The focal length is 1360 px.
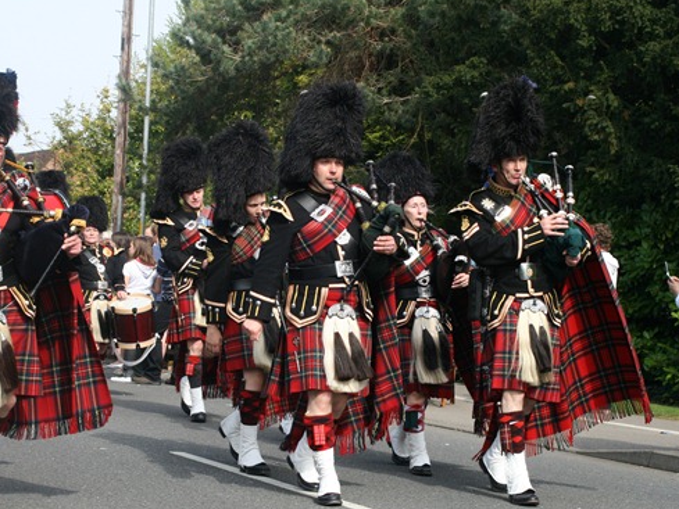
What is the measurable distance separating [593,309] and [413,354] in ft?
4.38

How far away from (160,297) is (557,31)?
228 inches

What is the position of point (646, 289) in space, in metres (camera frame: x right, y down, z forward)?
(3.27, 0.37, 14.61)

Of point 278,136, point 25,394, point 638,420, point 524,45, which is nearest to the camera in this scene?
point 25,394

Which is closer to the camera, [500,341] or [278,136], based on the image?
[500,341]

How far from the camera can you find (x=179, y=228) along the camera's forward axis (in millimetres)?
12265

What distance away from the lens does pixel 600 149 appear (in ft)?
48.5

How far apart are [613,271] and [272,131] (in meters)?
13.5

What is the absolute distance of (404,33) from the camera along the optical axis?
20.9 m

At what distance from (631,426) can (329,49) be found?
11161mm

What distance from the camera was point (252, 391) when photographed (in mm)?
9324

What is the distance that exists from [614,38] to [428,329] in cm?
685

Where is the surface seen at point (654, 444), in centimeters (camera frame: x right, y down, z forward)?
(252, 152, 1098)

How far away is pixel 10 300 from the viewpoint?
7.70m

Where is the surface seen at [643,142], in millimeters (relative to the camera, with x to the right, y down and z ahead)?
(3265, -1208, 14751)

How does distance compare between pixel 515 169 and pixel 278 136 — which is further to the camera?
pixel 278 136

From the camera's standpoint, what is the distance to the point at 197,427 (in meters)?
11.7

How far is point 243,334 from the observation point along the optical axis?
964 cm

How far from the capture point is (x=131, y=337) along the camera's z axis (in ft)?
46.1

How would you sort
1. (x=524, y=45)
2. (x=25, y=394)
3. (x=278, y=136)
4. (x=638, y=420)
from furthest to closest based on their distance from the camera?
(x=278, y=136)
(x=524, y=45)
(x=638, y=420)
(x=25, y=394)

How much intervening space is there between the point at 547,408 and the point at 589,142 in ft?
24.5

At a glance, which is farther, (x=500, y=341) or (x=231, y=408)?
(x=231, y=408)

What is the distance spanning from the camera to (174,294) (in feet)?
40.2
